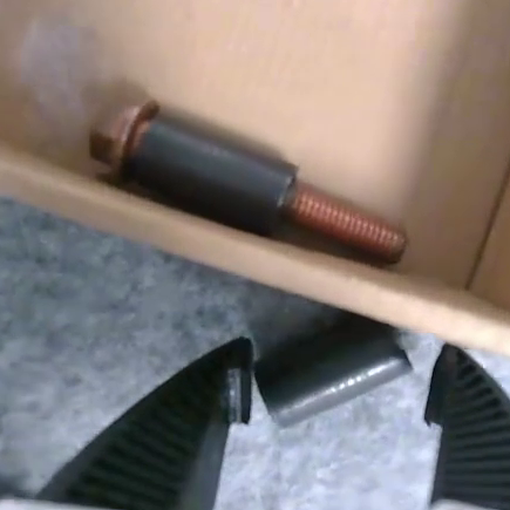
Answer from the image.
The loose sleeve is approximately 0.019 metres in width.
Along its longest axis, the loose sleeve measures 0.036 metres.
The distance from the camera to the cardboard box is 0.132 metres.
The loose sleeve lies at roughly 0.125 metres from the camera.
